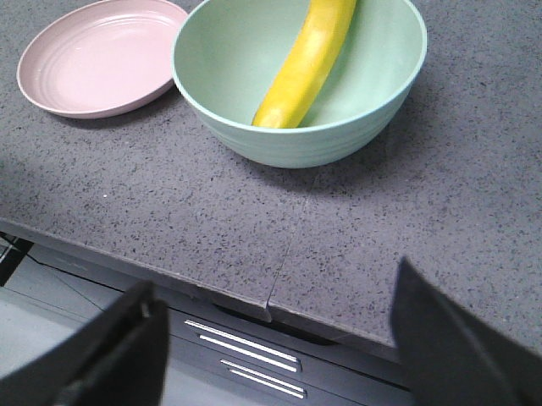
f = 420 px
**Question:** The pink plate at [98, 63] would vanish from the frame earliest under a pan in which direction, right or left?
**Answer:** right

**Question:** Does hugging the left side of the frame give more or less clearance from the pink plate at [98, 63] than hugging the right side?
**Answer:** less

